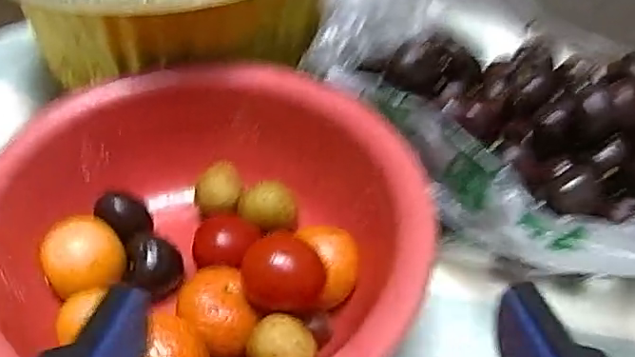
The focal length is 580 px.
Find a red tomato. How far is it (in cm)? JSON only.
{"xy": [283, 270], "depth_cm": 21.2}
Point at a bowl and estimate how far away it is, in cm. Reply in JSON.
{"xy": [88, 39], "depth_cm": 28.8}
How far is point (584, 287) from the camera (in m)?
0.262
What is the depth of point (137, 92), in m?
0.282
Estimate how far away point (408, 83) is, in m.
0.329
